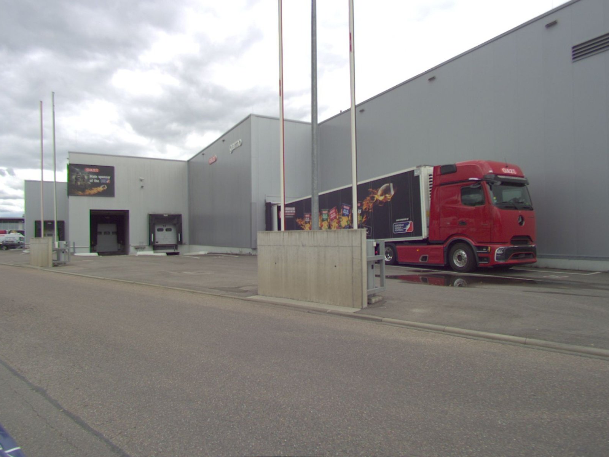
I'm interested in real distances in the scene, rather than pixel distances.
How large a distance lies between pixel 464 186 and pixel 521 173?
1.92 m

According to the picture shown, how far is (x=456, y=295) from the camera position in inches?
327

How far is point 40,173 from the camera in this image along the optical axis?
61.6 feet

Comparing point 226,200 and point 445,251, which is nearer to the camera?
point 445,251

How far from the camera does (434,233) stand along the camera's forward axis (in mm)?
14652

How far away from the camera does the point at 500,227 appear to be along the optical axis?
1268 cm

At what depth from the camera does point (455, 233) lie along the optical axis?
13952mm

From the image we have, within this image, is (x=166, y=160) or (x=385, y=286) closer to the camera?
(x=385, y=286)

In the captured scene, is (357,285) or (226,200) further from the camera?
(226,200)

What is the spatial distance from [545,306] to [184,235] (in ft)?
125

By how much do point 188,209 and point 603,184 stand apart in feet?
117

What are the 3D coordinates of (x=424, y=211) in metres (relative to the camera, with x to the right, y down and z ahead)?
(4.65, -0.64, 15.01)

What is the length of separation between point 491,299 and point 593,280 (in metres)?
5.40

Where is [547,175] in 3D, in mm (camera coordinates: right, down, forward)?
(9252, -1963, 15037)

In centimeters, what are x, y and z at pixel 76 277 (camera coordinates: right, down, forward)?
(-840, 176, 1353)

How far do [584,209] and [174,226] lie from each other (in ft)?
117

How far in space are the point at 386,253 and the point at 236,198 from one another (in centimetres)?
2187

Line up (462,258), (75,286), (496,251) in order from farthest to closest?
(462,258), (496,251), (75,286)

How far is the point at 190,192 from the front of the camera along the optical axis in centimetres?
4023

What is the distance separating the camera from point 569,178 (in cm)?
1442

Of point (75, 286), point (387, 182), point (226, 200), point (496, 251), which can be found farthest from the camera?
point (226, 200)

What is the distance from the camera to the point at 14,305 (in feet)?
26.7

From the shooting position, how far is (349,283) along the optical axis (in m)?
7.07
